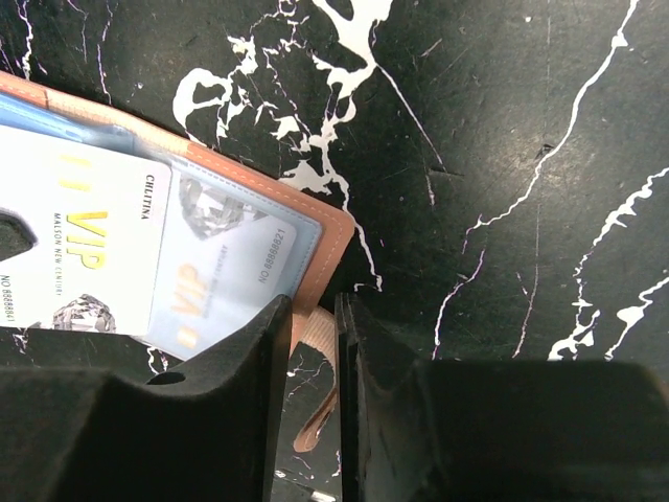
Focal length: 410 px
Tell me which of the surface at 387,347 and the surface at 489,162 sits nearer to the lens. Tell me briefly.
It's the surface at 387,347.
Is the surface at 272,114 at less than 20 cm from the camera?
Yes
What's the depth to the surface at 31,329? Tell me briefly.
About 20.9 cm from the camera.
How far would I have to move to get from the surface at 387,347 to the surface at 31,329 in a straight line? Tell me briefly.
About 20.5 cm apart.
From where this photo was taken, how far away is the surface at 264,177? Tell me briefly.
It's roughly 13.0 cm from the lens.
